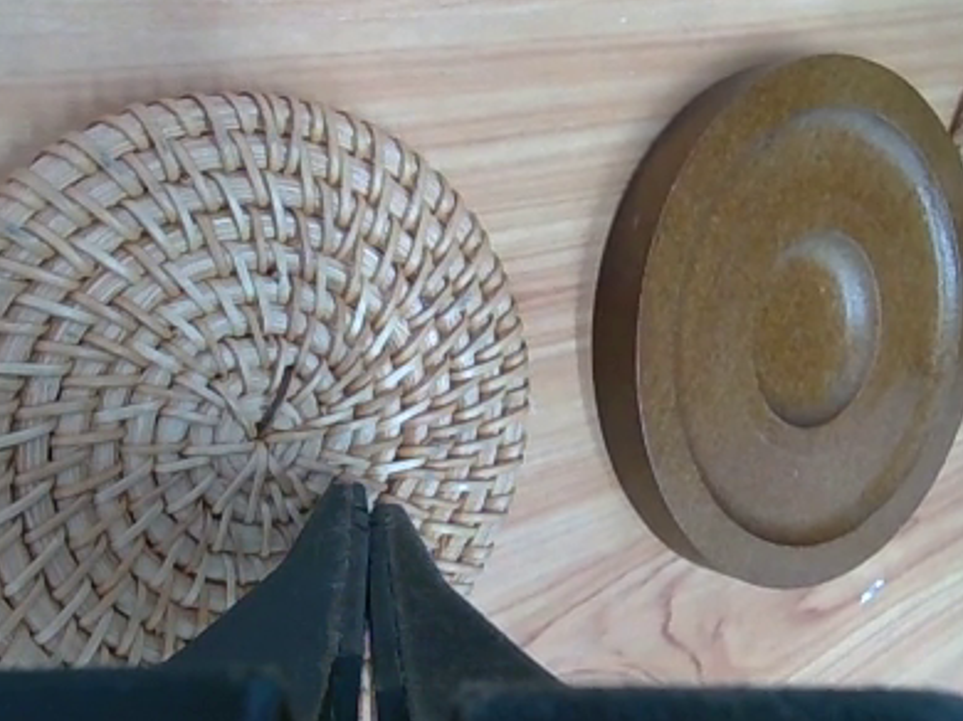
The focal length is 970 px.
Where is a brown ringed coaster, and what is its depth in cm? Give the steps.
Location: (791, 262)
Endpoints: (751, 580), (821, 57)
Size in pixels = √((821 − 751)² + (580 − 57)²) = 528 px
Physical size ≈ 10.5 cm
Depth = focal length × physical size ÷ size in pixels = 970 × 10.5 ÷ 528 = 19.3 cm
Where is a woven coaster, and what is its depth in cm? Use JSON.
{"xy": [225, 304], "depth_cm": 13.5}
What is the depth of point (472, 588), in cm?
16.7
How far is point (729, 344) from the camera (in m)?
0.187
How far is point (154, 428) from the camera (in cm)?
13.3
